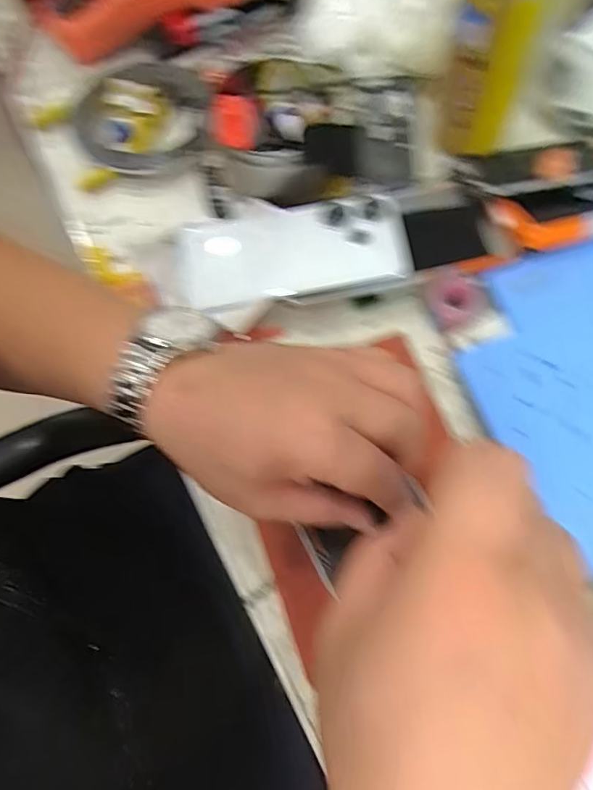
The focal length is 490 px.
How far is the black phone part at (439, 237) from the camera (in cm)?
38.0
